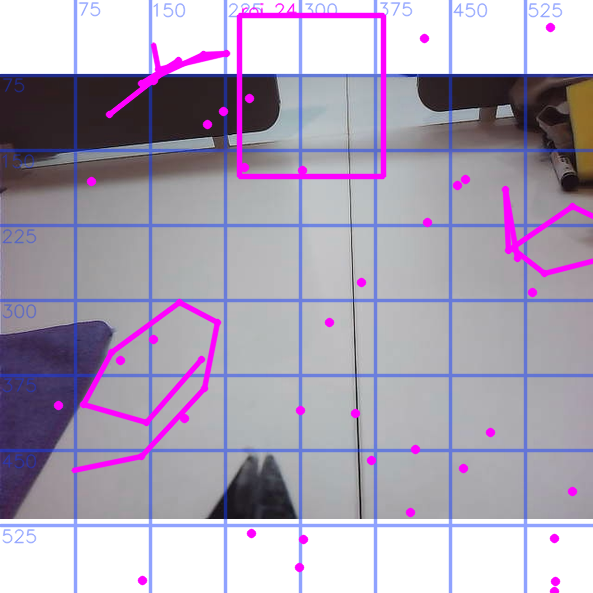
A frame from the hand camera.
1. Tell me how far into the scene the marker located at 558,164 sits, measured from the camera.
about 45.9 cm
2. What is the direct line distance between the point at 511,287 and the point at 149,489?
about 28.2 cm
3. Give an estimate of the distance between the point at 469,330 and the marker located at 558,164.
about 28.6 cm
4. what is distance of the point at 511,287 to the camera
about 32.3 cm
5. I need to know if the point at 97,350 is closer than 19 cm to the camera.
no
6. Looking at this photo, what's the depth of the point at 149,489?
about 22.4 cm
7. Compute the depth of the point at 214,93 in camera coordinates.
about 60.1 cm
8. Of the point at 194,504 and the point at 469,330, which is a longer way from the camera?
the point at 469,330
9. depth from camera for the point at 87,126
about 64.1 cm
